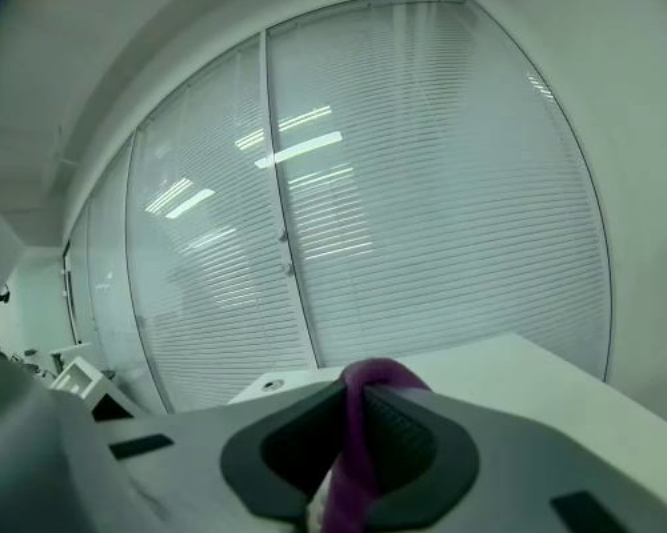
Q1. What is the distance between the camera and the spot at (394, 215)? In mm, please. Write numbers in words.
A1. five hundred forty-six millimetres

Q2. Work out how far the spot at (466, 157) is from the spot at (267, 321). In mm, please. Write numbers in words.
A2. eight hundred twelve millimetres

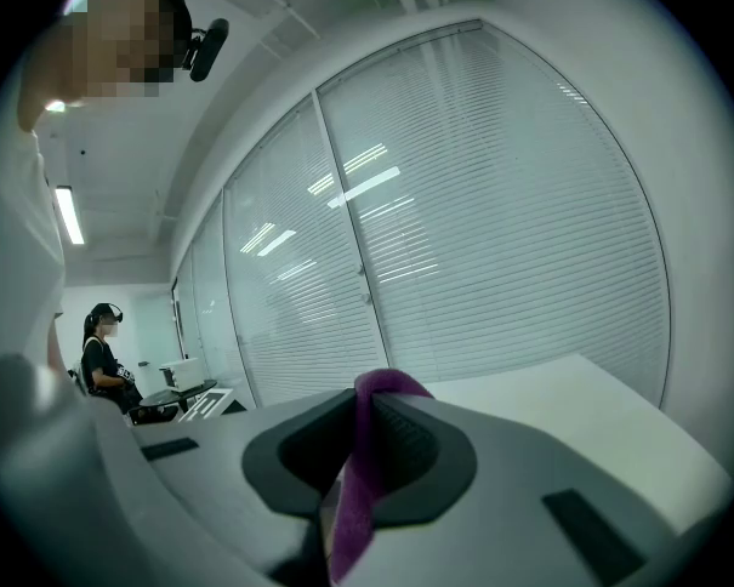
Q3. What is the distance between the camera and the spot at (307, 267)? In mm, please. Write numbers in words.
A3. seven hundred eighty-one millimetres

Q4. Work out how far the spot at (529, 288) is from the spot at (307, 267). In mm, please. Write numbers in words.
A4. eight hundred seventeen millimetres

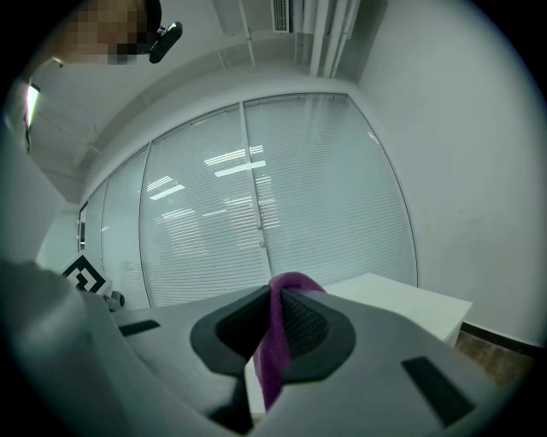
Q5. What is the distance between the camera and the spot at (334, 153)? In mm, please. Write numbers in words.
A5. eight hundred three millimetres

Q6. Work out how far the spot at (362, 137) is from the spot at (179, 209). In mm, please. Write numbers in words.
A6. one thousand five hundred twelve millimetres

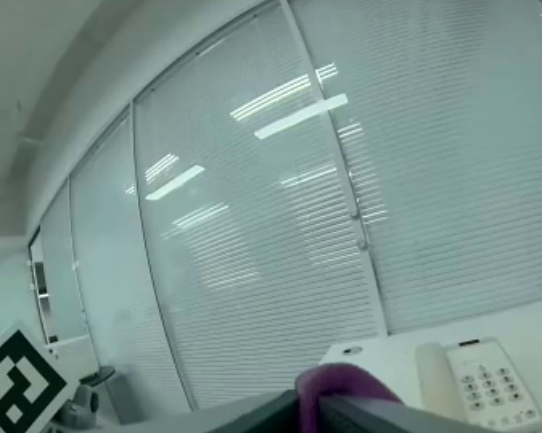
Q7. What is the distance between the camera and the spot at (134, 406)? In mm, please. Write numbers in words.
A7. one thousand three hundred seventy-two millimetres

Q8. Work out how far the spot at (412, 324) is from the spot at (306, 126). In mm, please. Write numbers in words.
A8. eight hundred twelve millimetres

